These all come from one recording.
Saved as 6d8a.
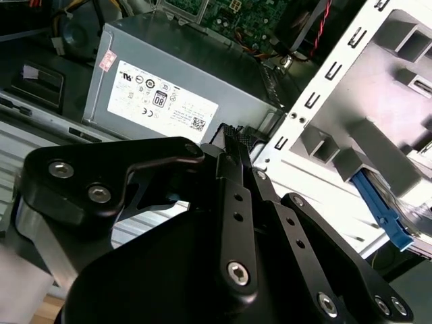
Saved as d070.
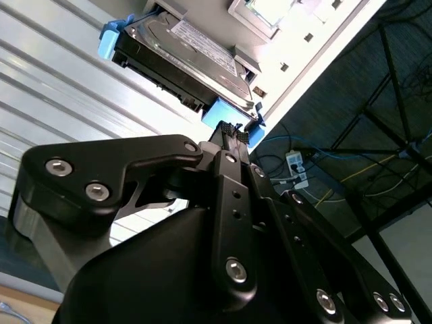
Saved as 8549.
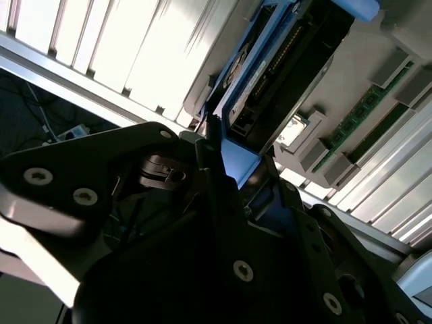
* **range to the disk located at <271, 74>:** 12.3 centimeters
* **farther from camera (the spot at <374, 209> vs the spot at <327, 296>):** the spot at <374, 209>
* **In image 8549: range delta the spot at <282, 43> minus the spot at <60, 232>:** 5.7 centimeters
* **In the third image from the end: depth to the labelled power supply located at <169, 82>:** 19.4 centimeters
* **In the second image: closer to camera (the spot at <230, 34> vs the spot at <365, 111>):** the spot at <230, 34>
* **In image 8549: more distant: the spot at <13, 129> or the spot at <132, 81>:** the spot at <13, 129>
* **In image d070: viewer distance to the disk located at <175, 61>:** 16.2 centimeters
